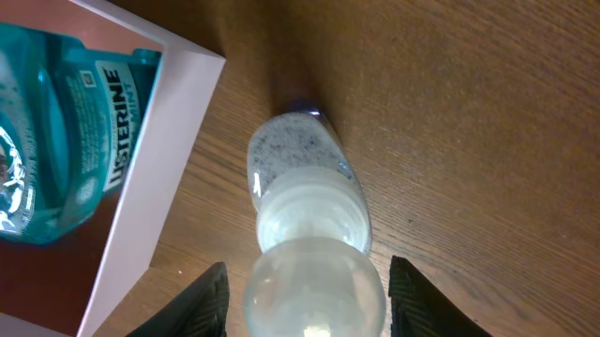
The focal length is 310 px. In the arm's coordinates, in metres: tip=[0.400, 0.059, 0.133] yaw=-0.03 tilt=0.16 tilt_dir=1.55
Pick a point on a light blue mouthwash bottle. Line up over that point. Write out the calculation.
Light blue mouthwash bottle: at (76, 90)
Spot straight below the gripper: (298, 164)
Error right in the image ≈ -0.078 m
Error up in the image ≈ 0.057 m
Image right, in the arm's axes = (cos(yaw), sin(yaw)) = (cos(-0.03), sin(-0.03)) = (1.000, -0.030)
Image up, in the arm's axes = (-sin(yaw), cos(yaw)) = (0.030, 1.000)
Move = error right * image right + error up * image up = -0.078 * (1.000, -0.030) + 0.057 * (0.030, 1.000) = (-0.076, 0.059) m
Target = tip + move = (0.400, 0.059) + (-0.076, 0.059) = (0.324, 0.118) m
Distance to move = sqrt((-0.076)^2 + 0.059^2) = 0.096 m
Lined up to begin with (within 0.02 m)? 0.096 >= 0.02, so no
